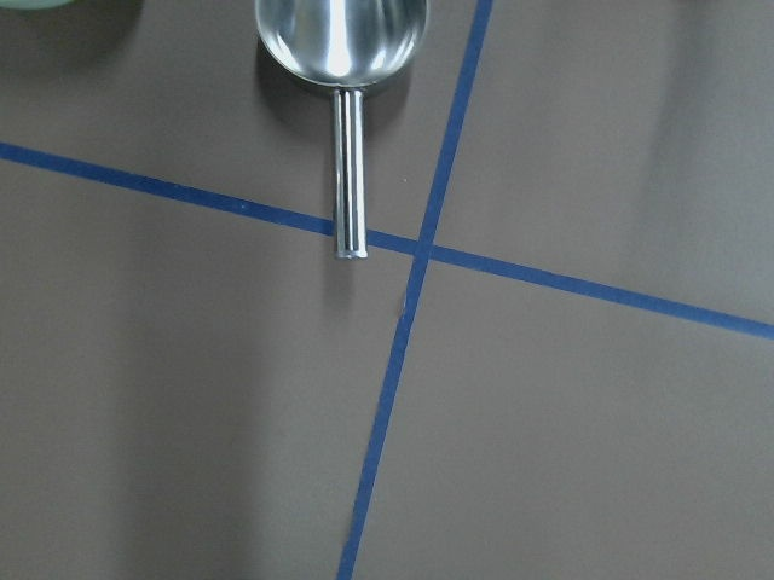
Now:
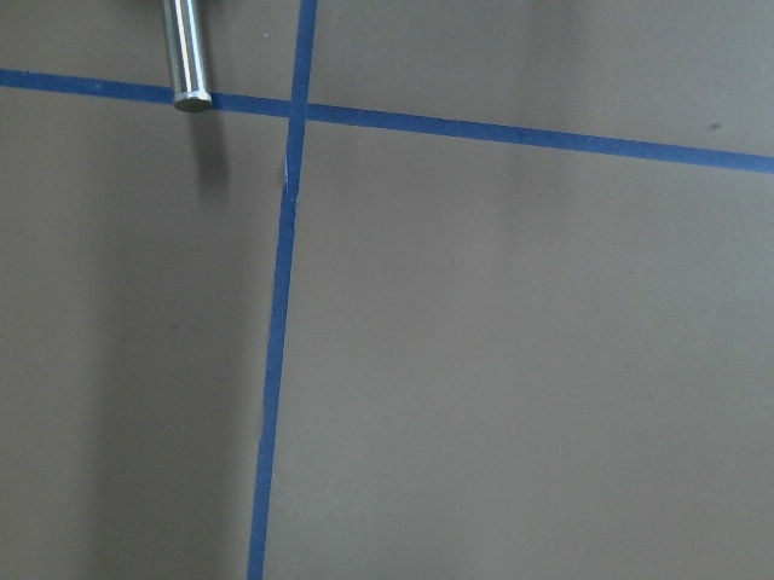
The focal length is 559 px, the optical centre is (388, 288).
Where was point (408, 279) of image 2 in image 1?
[499, 411]
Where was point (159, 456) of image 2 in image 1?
[253, 545]
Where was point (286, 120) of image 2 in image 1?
[411, 257]
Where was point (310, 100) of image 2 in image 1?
[435, 243]
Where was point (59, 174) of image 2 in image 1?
[200, 282]
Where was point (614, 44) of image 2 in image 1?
[708, 224]
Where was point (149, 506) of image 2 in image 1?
out of view
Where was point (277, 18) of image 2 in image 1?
[416, 167]
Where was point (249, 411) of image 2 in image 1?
[341, 513]
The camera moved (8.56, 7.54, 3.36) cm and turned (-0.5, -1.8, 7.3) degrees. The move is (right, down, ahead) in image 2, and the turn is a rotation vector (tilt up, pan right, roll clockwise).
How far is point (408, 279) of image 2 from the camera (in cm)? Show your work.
In image 1: (499, 411)
Lens distortion: small
With the camera's turn undone = (499, 411) rotated by (0.5, 1.8, -7.3) degrees = (532, 390)
Parallax in x = 532 − 408 = 124 px
Pixels from centre = 532 − 388 = 144 px
Depth = (focal length × move right − pixels from centre × move ahead) / parallax = (559 × 8.56 − 144 × 3.36) / 124 = (4785.04 − 483.84) / 124 = 4301.2 / 124 = 34.7 cm
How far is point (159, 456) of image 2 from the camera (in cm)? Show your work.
In image 1: (253, 545)
Lens distortion: small
With the camera's turn undone = (253, 545) rotated by (0.5, 1.8, -7.3) degrees = (305, 551)
Parallax in x = 305 − 159 = 146 px
Pixels from centre = 305 − 388 = -83 px
Depth = (focal length × move right − pixels from centre × move ahead) / parallax = (559 × 8.56 − (-83) × 3.36) / 146 = (4785.04 − (-278.88)) / 146 = 5063.92 / 146 = 34.7 cm
